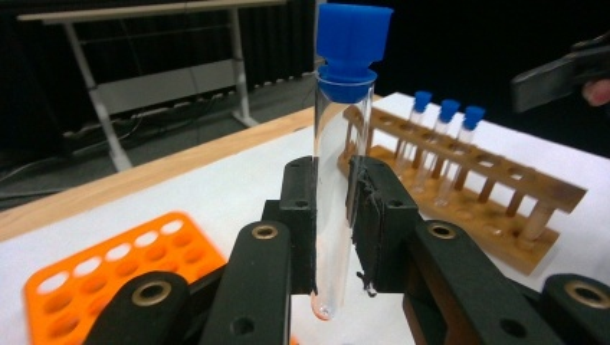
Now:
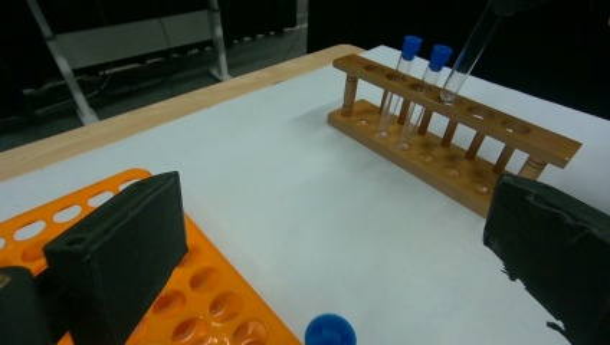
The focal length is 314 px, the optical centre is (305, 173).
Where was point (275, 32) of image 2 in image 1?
[294, 76]
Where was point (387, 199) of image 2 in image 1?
hidden
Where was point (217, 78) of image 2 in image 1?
[240, 120]
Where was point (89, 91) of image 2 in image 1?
[122, 133]
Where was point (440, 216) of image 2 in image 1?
hidden
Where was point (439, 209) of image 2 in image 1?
hidden
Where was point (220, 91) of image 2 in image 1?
[246, 137]
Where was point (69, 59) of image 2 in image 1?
[107, 106]
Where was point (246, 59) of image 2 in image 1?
[267, 102]
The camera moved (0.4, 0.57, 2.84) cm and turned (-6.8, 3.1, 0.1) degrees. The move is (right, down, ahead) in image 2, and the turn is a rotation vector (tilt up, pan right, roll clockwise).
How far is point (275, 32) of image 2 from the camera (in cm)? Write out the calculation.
In image 1: (294, 76)
Lens distortion: small
Corrected for the turn = (294, 76) rotated by (6.8, -3.1, -0.1) degrees = (276, 33)
Shift in x = 276 - 275 = 1 px, too small to triangulate
Depth ~ 254.7 cm
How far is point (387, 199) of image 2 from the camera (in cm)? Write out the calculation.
In image 1: hidden, so can't triangulate
Depth ~ 31.0 cm
